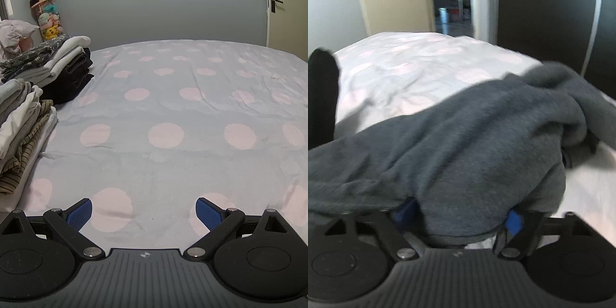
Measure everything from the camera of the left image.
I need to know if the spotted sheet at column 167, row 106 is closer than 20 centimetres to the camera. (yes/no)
no

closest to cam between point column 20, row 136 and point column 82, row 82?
point column 20, row 136

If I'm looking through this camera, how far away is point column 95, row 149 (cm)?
32.8 centimetres

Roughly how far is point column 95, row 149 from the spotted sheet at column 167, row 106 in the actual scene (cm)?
19.1 centimetres

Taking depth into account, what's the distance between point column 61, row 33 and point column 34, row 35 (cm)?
32.1 centimetres

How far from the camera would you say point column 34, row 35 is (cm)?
122.0 centimetres

